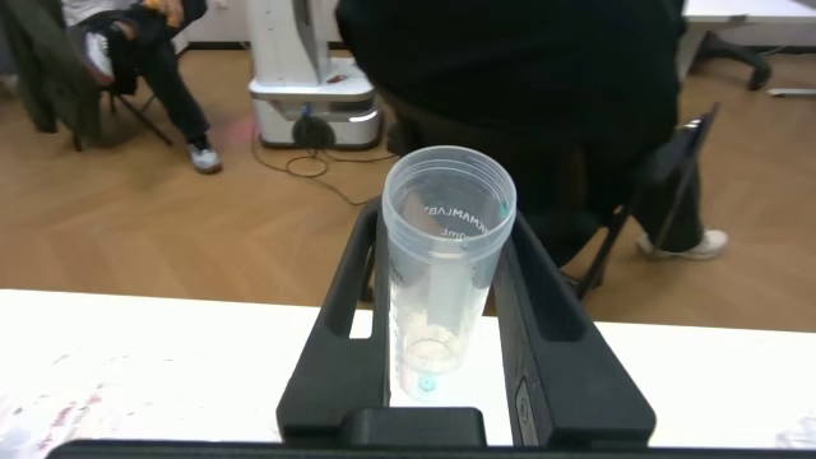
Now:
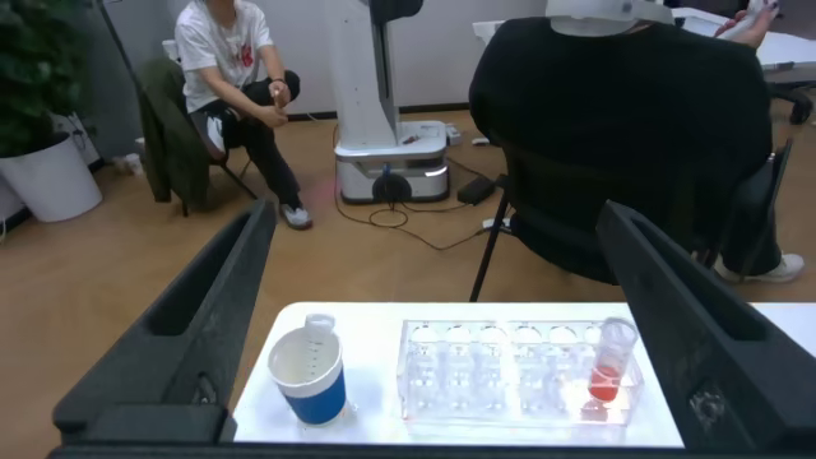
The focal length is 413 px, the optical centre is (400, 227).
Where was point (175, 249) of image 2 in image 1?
[58, 189]
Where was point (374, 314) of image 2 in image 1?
[85, 313]
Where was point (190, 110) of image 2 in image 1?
[70, 23]
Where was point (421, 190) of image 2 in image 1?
[346, 137]
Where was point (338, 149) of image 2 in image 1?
[252, 84]
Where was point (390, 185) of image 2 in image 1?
[311, 129]
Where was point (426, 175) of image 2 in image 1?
[350, 120]
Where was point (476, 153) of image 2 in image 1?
hidden
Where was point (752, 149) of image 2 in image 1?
[652, 112]
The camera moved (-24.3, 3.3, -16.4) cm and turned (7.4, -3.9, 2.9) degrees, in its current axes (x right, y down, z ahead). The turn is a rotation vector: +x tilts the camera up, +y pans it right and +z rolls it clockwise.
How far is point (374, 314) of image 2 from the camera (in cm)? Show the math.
Match in image 1: (85, 313)
Lens distortion: small
With the camera's turn undone = (85, 313) rotated by (-7.4, 3.9, -2.9) degrees = (123, 380)
Disparity in x = 123 - 374 = -251 px
Pixels from centre = 123 - 400 = -277 px
Depth = (focal length * move right - pixels from centre * move ahead) / disparity = (413 * (-24.3) - (-277) * (-16.4)) / (-251) = (-10035.9 - 4542.8) / (-251) = -14578.7 / (-251) = 58.1 cm
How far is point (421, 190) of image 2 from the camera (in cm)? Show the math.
Match in image 1: (346, 137)
Lens distortion: small
With the camera's turn undone = (346, 137) rotated by (-7.4, 3.9, -2.9) degrees = (372, 194)
Disparity in x = 372 - 421 = -49 px
Pixels from centre = 372 - 400 = -28 px
Depth = (focal length * move right - pixels from centre * move ahead) / disparity = (413 * (-24.3) - (-28) * (-16.4)) / (-49) = (-10035.9 - 459.2) / (-49) = -10495.1 / (-49) = 214.2 cm
